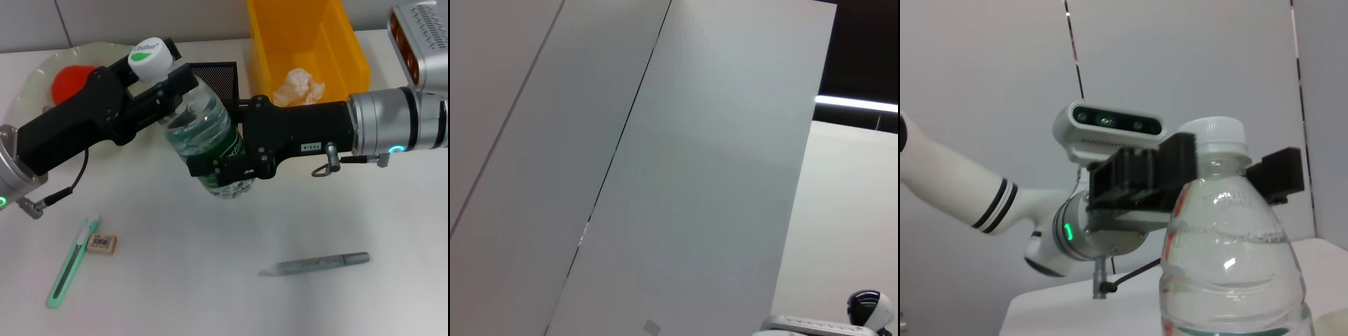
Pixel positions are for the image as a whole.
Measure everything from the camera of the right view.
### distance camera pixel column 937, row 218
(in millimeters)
771

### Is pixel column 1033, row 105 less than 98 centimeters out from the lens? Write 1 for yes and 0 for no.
1

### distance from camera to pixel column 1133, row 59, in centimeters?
76.8

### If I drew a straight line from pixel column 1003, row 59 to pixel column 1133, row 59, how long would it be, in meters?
0.230

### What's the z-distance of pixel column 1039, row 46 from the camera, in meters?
0.750

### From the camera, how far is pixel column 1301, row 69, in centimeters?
79.2

